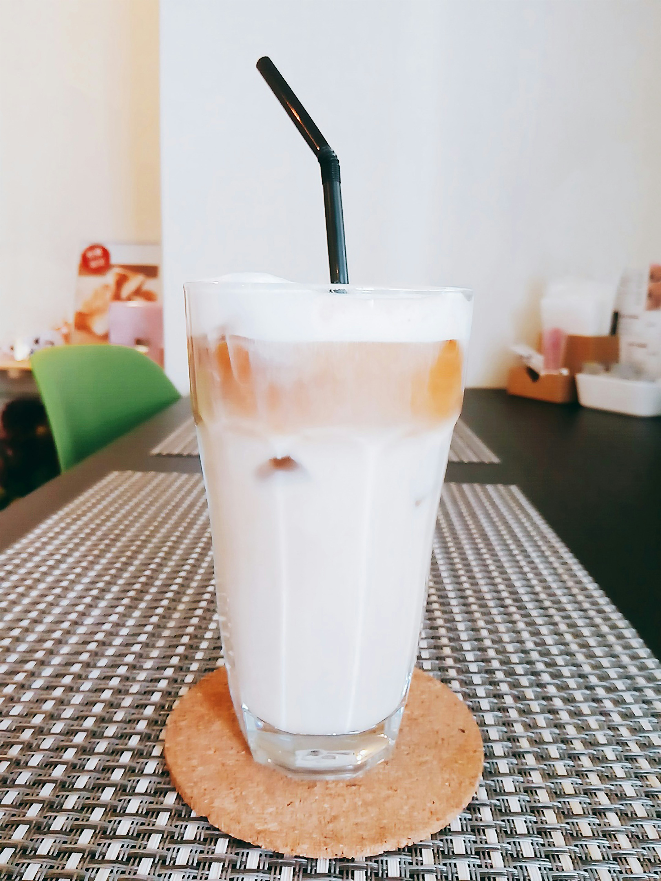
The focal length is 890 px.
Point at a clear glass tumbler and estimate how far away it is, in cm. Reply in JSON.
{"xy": [323, 501], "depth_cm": 25.4}
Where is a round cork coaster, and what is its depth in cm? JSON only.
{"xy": [326, 805], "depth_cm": 25.0}
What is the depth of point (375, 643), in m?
0.27
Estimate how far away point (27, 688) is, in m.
0.28
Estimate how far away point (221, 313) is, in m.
0.25
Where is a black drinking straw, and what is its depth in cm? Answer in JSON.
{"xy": [324, 165], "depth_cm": 27.6}
